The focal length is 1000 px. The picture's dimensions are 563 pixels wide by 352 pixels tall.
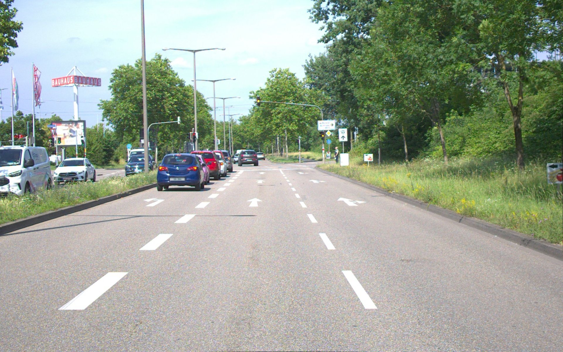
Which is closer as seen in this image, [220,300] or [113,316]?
[113,316]

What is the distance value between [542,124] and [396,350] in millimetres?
37657

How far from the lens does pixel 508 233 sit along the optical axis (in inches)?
703

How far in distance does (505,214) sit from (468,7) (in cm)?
1241

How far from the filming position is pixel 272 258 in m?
14.7

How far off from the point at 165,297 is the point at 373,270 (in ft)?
11.3

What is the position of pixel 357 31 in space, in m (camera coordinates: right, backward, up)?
(5.26, -67.54, 9.41)

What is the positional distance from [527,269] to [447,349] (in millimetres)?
5711

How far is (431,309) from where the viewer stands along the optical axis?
32.5ft

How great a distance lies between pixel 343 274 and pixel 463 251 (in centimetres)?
349

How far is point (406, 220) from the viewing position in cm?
2227

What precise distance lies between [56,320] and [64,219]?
13.6m

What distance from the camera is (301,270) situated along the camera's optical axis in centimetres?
1313

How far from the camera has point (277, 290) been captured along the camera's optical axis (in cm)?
1135

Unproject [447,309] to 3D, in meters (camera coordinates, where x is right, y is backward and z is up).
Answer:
(1.66, -9.95, -1.35)

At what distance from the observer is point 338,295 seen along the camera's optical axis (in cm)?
1097

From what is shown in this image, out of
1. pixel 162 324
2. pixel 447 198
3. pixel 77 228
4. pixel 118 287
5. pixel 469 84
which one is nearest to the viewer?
pixel 162 324

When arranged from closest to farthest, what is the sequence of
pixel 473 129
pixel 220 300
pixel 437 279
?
1. pixel 220 300
2. pixel 437 279
3. pixel 473 129

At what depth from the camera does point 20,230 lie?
63.4 ft

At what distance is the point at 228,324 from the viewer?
29.8 ft

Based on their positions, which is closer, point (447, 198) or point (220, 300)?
point (220, 300)

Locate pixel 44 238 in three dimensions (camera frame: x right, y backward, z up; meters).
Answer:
(-4.12, -17.60, -1.14)

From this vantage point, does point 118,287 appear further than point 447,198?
No
